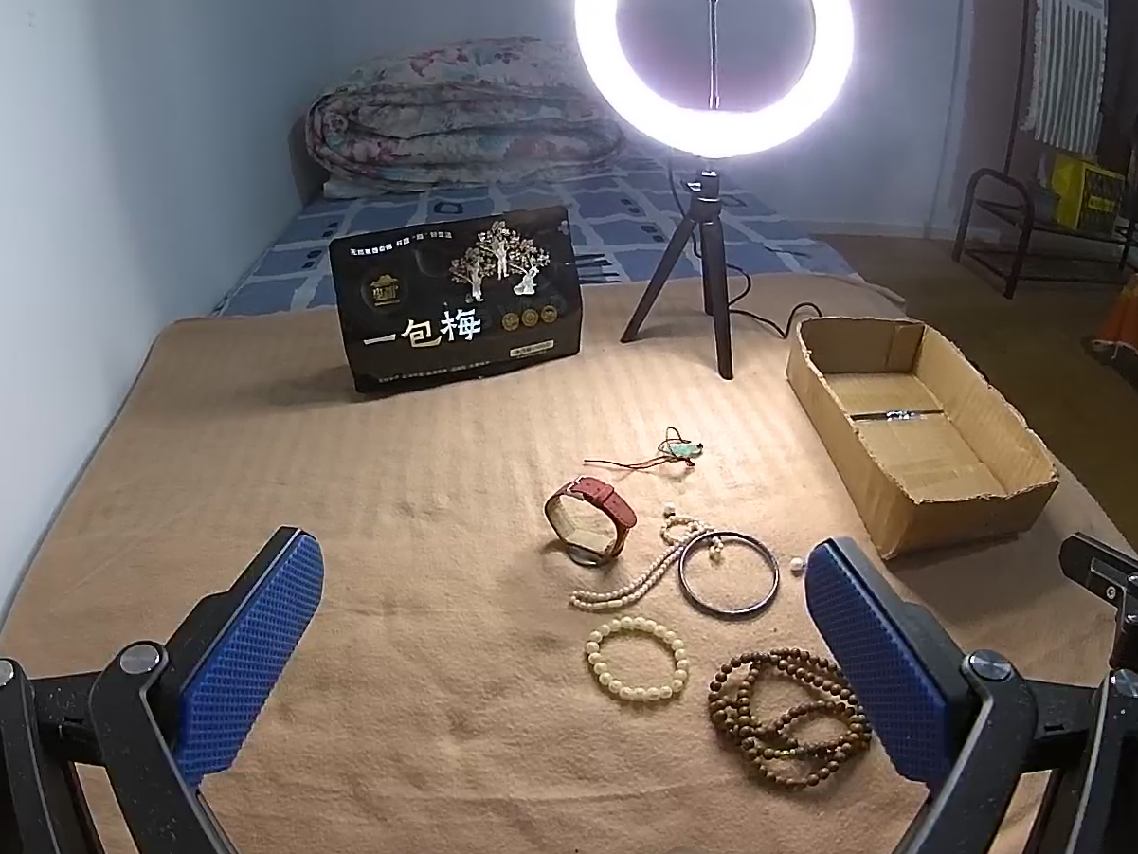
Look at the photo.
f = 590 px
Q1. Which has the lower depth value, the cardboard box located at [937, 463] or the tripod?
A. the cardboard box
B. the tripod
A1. A

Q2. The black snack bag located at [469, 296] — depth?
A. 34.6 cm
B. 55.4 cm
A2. B

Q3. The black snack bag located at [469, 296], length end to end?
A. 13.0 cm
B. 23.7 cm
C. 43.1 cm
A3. B

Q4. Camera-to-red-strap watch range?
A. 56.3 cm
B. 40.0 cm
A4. B

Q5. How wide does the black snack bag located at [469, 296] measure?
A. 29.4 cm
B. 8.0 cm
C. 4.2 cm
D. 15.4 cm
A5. D

